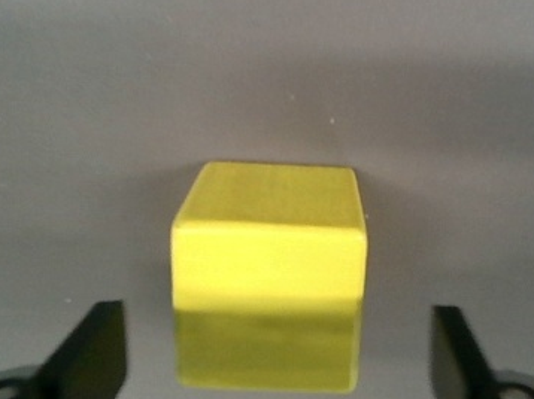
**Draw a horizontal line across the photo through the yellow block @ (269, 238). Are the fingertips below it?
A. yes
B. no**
A

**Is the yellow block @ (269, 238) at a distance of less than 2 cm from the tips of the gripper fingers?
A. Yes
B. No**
B

